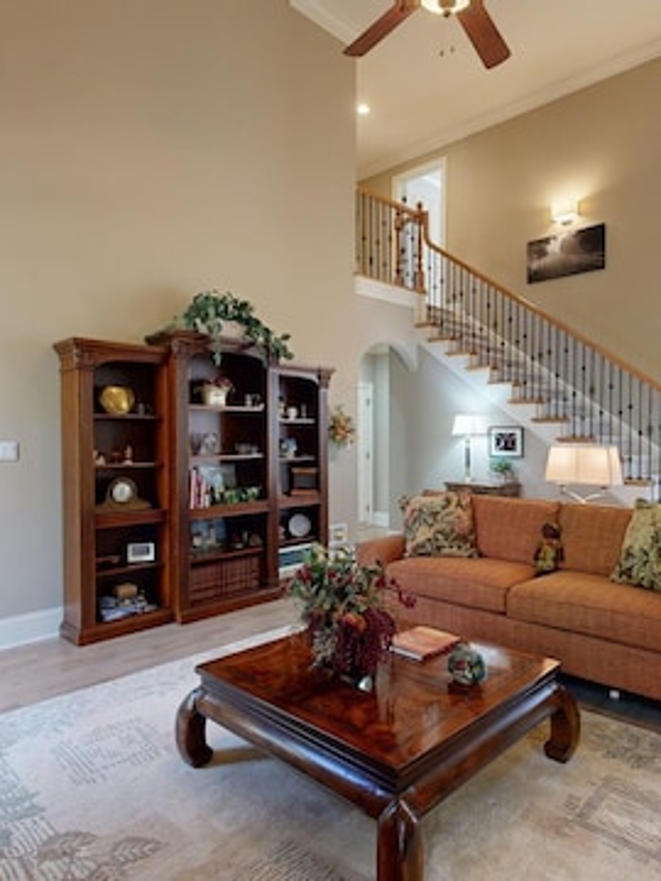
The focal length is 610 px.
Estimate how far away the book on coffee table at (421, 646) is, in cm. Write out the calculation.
Opposite edges: (393, 638), (451, 649)
True span: about 24.2 cm
Span in pixels = sqrt((451 - 393)^2 + (649 - 638)^2) = 59 px
Depth = focal length * true span / span in pixels = 610 * 24.2 / 59 = 250.2 cm
